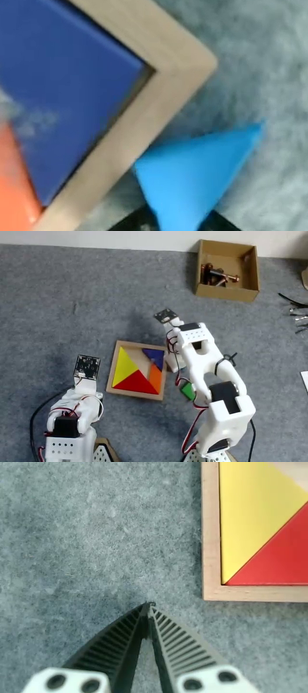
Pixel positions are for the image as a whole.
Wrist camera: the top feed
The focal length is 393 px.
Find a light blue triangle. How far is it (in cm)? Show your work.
Position in the image: (195, 172)
Edges: (154, 147), (222, 194)
Size in pixels = √((222 − 154)² + (194 − 147)²) = 83 px
Physical size ≈ 2.2 cm
Depth = focal length × physical size ÷ size in pixels = 393 × 2.2 ÷ 83 = 10.4 cm
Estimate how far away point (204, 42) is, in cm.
9.6
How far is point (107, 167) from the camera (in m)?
0.104
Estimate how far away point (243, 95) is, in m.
0.102
